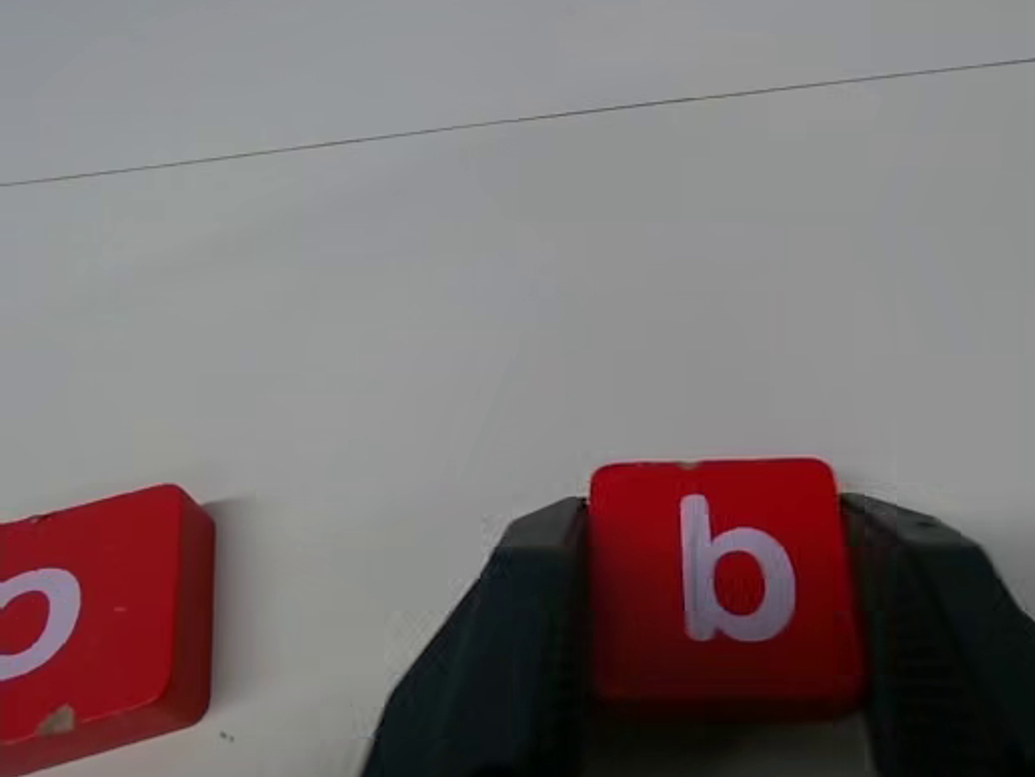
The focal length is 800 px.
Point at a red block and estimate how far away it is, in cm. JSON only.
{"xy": [109, 579], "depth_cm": 10.4}
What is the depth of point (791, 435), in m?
0.13
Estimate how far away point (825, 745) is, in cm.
10.0
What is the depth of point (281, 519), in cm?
12.4
